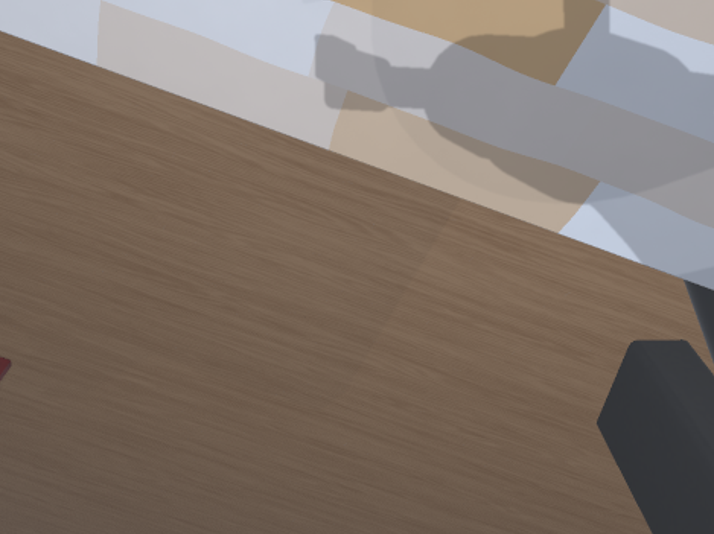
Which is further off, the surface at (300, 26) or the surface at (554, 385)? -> the surface at (554, 385)
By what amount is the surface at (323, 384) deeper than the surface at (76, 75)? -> 0.6 metres
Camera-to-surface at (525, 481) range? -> 2.0 metres
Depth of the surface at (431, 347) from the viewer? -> 1.6 metres
